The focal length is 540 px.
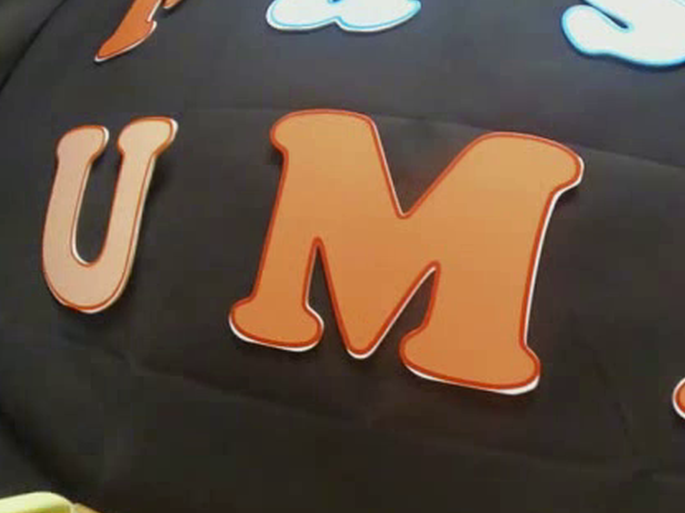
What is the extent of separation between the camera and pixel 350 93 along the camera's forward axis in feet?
2.054

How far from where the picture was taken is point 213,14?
0.731 m

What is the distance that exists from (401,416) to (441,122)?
369mm

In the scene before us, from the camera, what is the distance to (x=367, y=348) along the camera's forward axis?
1.801 feet

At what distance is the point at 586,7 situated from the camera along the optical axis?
56.6 centimetres

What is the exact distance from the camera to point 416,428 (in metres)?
0.527

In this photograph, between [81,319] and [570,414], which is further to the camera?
[81,319]

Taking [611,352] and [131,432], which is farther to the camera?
[131,432]

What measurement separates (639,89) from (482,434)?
48.3 cm

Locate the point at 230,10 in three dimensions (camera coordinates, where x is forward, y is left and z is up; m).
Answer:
(0.725, 0.208, 0.427)

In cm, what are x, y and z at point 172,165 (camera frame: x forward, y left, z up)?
(68.0, 23.6, 14.2)

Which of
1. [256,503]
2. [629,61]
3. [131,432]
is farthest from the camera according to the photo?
[131,432]

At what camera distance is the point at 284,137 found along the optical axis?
2.075 ft

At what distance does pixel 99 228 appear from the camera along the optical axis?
690 mm

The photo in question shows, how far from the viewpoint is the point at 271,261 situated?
1.968 feet

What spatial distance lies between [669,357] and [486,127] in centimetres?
34.9

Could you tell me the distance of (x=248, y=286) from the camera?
1.998ft

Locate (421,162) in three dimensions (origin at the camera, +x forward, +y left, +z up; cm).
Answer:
(57.1, -8.1, 11.8)

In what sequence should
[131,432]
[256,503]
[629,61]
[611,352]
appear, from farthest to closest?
[131,432], [256,503], [629,61], [611,352]

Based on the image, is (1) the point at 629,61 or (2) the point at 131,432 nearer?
(1) the point at 629,61

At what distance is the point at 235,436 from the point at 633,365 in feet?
1.534

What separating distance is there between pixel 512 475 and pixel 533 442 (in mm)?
49
